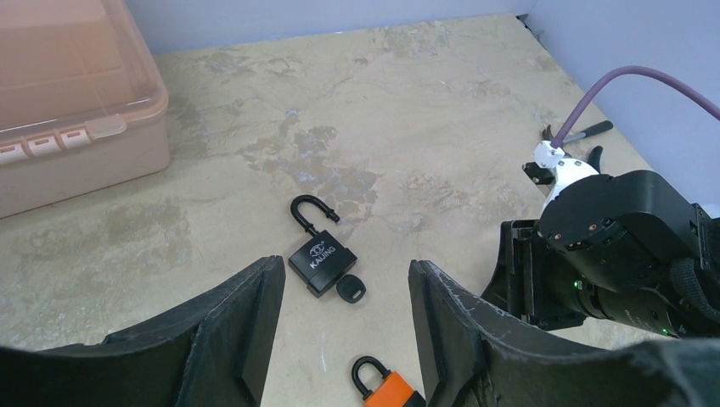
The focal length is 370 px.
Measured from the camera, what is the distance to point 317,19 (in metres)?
0.557

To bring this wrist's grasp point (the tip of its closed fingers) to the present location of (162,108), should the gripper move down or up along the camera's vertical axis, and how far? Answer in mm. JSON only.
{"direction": "up", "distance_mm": 109}

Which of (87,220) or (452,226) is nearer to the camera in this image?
(87,220)

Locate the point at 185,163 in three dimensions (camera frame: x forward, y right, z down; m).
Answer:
(0.411, -0.204, -0.049)

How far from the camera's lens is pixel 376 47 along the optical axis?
59.5 centimetres

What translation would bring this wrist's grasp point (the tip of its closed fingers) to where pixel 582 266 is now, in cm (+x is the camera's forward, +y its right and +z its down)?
(7.4, 14.1, 1.3)

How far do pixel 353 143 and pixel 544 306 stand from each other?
296 mm

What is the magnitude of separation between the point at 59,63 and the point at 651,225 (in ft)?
1.236

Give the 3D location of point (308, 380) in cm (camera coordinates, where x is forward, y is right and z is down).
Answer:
(33.7, -5.3, 16.2)

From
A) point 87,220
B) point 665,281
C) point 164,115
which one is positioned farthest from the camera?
point 87,220

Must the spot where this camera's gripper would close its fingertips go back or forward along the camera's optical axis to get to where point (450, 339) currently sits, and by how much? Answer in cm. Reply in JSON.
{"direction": "back", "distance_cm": 6.4}

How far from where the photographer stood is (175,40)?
1.564 feet

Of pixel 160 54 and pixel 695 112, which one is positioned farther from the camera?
pixel 695 112

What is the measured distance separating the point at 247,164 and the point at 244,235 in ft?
0.297

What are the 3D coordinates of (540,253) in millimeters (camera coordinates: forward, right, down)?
(311, 149, 41)

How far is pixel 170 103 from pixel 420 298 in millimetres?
443

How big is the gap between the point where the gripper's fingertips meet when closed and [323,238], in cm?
23.7

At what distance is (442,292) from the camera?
10.1cm

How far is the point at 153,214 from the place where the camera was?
14.73 inches

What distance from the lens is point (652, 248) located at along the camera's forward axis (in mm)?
201

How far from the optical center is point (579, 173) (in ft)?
1.020

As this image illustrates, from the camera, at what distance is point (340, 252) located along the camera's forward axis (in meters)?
0.378

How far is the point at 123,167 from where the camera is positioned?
0.353m

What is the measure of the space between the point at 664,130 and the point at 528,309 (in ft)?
1.781

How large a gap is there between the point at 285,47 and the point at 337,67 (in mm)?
81

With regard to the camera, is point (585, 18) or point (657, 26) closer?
point (657, 26)

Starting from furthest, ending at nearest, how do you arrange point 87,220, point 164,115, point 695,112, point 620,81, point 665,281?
point 620,81
point 695,112
point 87,220
point 164,115
point 665,281
